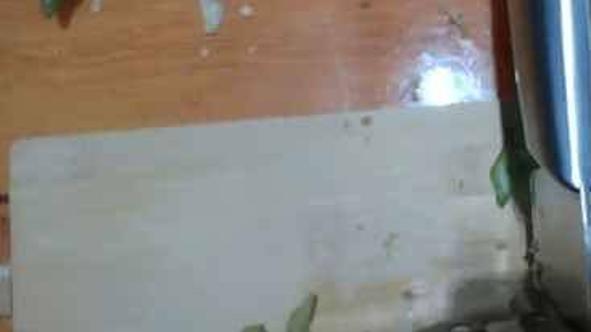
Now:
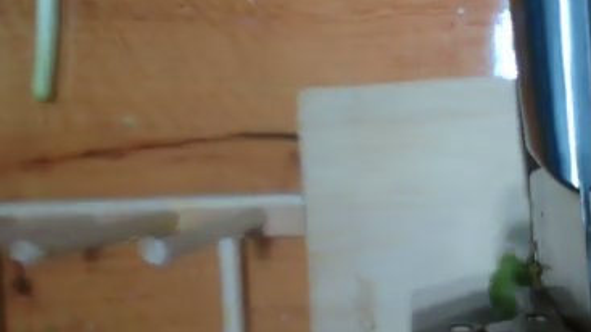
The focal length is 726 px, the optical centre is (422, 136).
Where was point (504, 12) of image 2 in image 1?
[254, 53]
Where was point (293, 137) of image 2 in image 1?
[5, 199]
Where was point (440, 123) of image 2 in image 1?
[169, 180]
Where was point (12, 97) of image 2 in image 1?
out of view
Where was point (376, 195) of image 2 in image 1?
[92, 269]
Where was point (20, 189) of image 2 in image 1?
out of view
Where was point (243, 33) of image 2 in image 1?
out of view
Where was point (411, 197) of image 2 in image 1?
[134, 269]
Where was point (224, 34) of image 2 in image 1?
out of view
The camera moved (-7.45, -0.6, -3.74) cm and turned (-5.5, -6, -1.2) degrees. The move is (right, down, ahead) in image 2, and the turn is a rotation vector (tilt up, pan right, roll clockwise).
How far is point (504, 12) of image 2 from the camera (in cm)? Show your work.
Match in image 1: (254, 53)
Lens distortion: small
With the camera's turn undone = (254, 53) rotated by (5.5, 6, 1.2) degrees = (333, -19)
Parallax in x = 333 - 504 = -171 px
Pixels from centre = 333 - 422 = -89 px
Depth = (focal length * move right - pixels from centre * move ahead) / parallax = (726 * (-7.45) - (-89) * (-3.74)) / (-171) = (-5408.7 - 332.86) / (-171) = -5741.56 / (-171) = 33.6 cm
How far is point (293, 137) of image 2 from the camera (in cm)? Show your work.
Match in image 1: (5, 199)
Lens distortion: small
With the camera's turn undone = (5, 199) rotated by (5.5, 6, 1.2) degrees = (101, 120)
Parallax in x = 101 - 293 = -192 px
Pixels from centre = 101 - 422 = -321 px
Depth = (focal length * move right - pixels from centre * move ahead) / parallax = (726 * (-7.45) - (-321) * (-3.74)) / (-192) = (-5408.7 - 1200.54) / (-192) = -6609.24 / (-192) = 34.4 cm
